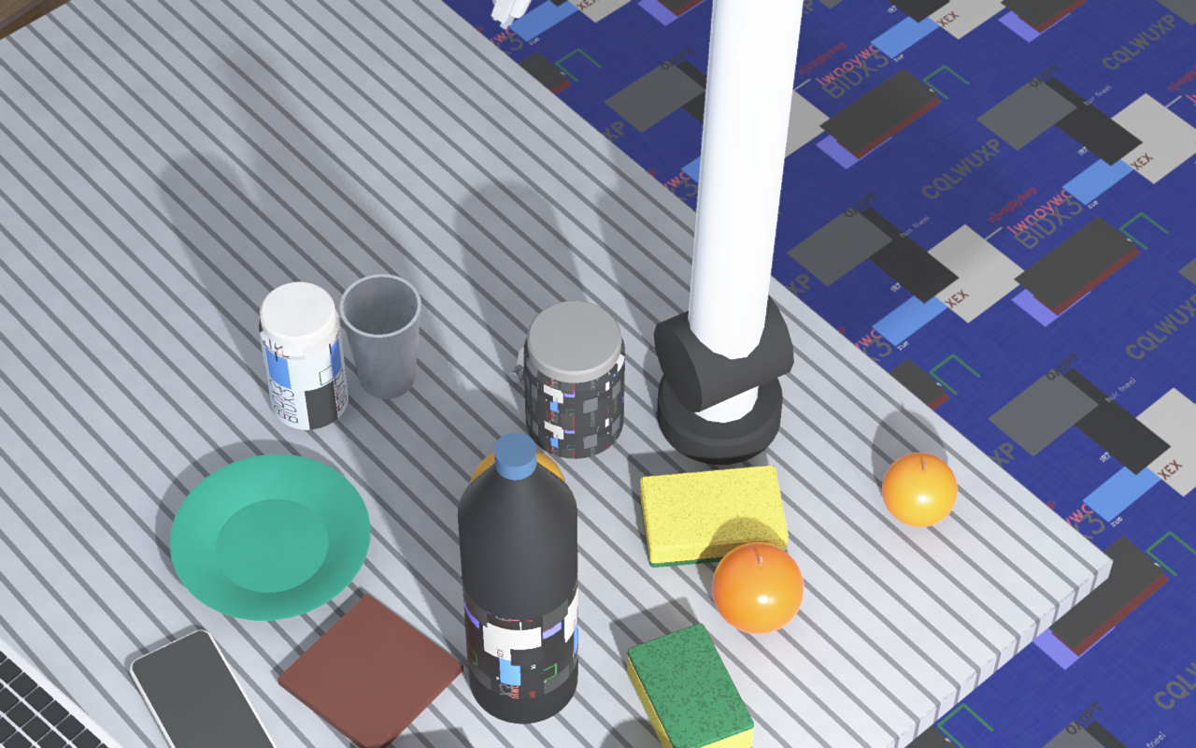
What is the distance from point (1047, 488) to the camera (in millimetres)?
3192

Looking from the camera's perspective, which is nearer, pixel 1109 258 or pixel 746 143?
pixel 746 143

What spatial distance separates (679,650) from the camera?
6.723 ft

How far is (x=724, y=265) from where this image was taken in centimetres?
201.8

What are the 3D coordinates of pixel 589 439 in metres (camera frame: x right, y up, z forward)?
(-0.007, -0.056, 2.181)

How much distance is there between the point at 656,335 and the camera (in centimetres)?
216.0

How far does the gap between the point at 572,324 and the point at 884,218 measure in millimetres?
1391

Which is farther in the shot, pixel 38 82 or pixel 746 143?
pixel 38 82

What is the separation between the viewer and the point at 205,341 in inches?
89.86

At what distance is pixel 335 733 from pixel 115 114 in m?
0.71

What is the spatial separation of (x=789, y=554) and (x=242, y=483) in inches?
18.34

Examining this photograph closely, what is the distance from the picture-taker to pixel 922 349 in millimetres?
3324

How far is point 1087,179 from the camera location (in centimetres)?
350.3

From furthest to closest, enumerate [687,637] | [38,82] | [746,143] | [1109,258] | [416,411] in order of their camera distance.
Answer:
1. [1109,258]
2. [38,82]
3. [416,411]
4. [687,637]
5. [746,143]

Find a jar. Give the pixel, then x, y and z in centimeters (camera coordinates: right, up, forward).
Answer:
(574, 380), at (-2.0, -0.5, 211.7)

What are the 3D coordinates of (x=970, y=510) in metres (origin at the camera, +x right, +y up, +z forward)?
(0.314, -0.115, 2.175)

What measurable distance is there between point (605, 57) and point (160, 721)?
1.79m

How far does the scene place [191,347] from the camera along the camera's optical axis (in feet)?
7.47
